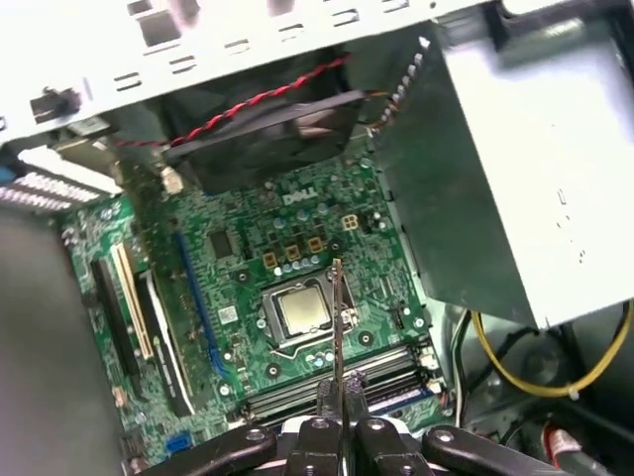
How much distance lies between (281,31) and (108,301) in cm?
23.4

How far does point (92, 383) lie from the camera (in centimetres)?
27.9

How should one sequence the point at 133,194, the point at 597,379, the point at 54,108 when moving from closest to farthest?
the point at 54,108 → the point at 133,194 → the point at 597,379

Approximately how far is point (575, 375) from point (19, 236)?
0.426m

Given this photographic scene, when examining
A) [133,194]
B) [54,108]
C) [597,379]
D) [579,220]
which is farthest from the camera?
[597,379]

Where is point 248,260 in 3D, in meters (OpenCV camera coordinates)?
(-0.052, 0.013, 0.303)

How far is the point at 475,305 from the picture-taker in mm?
227

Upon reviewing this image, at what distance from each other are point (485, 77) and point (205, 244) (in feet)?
0.723

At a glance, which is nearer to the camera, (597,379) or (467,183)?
(467,183)

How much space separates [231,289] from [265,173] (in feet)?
0.331

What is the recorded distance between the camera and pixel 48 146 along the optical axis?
7.32 inches

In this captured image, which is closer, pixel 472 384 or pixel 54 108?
pixel 54 108

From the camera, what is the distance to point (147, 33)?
276 mm

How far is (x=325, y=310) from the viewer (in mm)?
299

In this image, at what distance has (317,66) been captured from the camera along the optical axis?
0.163 metres

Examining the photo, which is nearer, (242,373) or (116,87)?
(116,87)

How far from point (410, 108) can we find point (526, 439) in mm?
269

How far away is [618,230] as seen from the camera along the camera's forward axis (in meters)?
0.170

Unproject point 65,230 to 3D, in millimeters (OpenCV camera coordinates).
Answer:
(-192, -10, 299)

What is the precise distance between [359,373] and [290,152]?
176mm

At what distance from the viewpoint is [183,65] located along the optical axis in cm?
15.0

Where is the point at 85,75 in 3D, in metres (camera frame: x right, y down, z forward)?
(-0.088, -0.064, 0.148)

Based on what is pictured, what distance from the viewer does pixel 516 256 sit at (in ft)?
0.553
